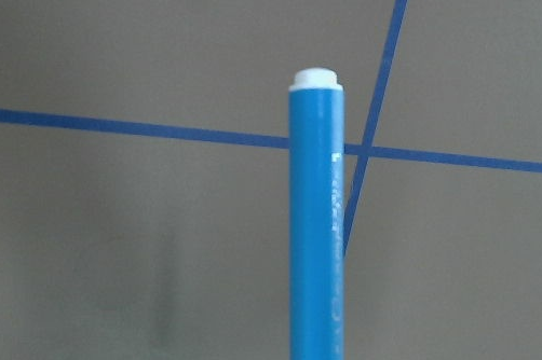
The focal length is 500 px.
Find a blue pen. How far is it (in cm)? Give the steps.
Pixel: (317, 114)
Edge pixels: (290, 245), (341, 245)
Span in pixels = 341 − 290 = 51 px
Physical span ≈ 1.4 cm
Depth = focal length × physical span / span in pixels = 500 × 1.4 / 51 = 13.7 cm
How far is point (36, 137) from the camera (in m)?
0.366
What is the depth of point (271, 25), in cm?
38.0
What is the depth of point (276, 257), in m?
0.449
